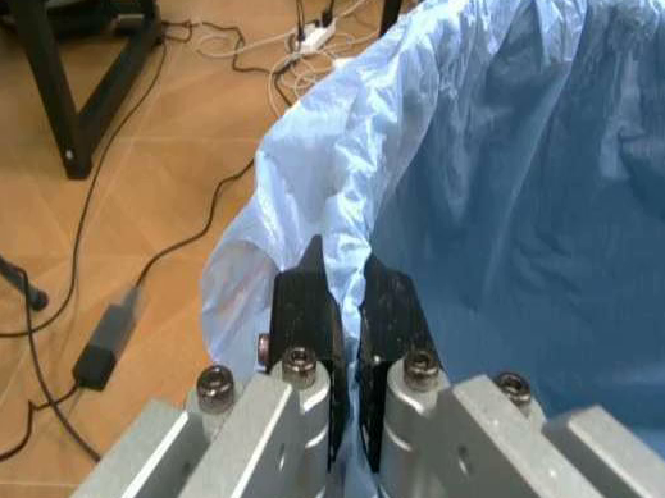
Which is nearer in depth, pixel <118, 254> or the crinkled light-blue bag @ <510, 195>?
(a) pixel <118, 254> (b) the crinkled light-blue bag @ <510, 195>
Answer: b
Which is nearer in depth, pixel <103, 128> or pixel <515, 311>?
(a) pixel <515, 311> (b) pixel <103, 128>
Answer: a
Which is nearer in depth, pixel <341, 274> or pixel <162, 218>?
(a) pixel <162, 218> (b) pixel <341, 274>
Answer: b
